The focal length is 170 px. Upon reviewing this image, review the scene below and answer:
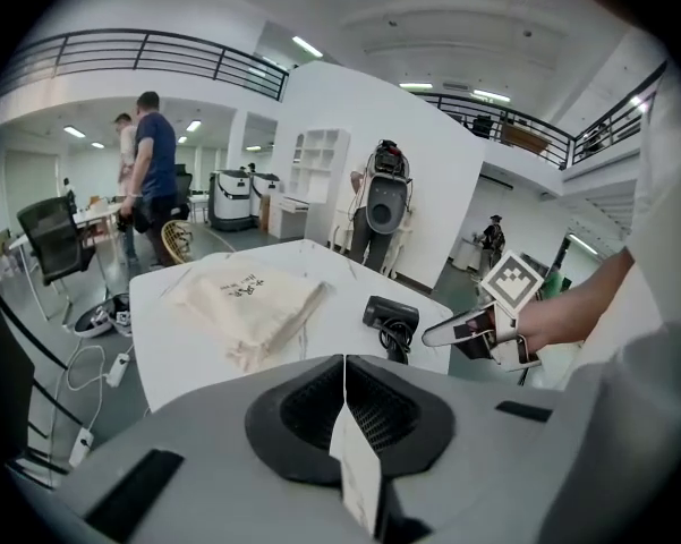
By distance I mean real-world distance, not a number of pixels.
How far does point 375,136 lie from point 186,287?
2.822 m

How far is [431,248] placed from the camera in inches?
85.52

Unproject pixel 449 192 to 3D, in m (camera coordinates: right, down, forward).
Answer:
(1.383, -1.022, 1.837)

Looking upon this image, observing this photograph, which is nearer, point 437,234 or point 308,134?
point 437,234

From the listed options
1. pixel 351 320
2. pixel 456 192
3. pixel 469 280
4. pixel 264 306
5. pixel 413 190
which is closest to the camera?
pixel 264 306

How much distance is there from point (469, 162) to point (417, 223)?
1.056m

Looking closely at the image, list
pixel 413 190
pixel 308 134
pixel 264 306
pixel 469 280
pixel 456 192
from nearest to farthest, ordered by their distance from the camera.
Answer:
pixel 264 306
pixel 456 192
pixel 413 190
pixel 308 134
pixel 469 280

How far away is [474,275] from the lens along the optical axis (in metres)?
3.636

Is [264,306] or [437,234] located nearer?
[264,306]

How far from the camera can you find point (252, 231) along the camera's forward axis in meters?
2.992

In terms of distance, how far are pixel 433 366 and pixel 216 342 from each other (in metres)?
0.428

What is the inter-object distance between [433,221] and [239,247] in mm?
2775

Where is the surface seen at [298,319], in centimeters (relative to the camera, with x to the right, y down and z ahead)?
(-8.8, 9.9, 34.8)

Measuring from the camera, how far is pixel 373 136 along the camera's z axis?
210.7cm

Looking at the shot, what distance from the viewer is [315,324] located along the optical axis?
1.178ft

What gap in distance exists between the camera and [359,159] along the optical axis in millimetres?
2324

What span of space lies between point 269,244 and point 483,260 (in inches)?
187.67

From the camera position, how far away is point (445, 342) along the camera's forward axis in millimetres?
223

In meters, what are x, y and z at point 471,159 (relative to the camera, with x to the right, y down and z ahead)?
(1.613, -1.394, 1.553)

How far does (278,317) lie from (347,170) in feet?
9.126

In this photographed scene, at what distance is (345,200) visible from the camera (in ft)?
8.679

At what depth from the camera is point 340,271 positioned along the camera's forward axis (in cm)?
61.1

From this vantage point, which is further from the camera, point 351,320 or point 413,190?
point 413,190
